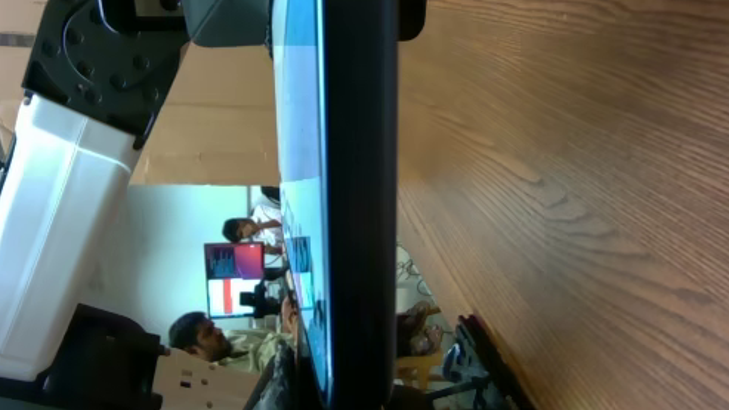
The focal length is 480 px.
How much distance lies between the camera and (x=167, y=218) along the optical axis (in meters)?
4.09

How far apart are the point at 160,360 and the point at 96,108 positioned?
0.676ft

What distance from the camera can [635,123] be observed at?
0.35 m

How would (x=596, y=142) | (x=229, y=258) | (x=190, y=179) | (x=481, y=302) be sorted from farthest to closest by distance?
(x=229, y=258) > (x=190, y=179) > (x=481, y=302) > (x=596, y=142)

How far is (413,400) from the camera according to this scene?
44.0 cm

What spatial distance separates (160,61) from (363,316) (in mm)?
195

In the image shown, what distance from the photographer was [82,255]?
9.94 inches

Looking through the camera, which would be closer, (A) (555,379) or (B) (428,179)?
(A) (555,379)

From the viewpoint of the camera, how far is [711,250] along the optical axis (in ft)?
0.98

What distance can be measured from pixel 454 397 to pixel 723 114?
37.5cm

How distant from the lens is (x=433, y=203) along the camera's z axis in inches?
27.93

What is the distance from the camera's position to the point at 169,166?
2.972 feet

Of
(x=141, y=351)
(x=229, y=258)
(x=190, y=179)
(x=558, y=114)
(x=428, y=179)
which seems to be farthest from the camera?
(x=229, y=258)

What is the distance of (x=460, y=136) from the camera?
62.6 centimetres

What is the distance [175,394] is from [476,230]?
0.38m

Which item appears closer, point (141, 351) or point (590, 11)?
point (141, 351)

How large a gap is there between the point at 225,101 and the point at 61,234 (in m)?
0.68

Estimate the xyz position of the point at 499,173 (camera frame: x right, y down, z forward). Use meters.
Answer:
(0.144, -0.034, 0.533)

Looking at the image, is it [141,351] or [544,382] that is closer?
[141,351]

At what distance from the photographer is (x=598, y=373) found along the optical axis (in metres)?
0.39

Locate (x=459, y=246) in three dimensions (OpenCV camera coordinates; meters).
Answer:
(0.121, 0.053, 0.633)

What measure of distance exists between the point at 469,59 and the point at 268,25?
0.52m

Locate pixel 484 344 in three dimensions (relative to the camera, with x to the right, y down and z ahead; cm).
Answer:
(13.3, 15.6, 55.0)
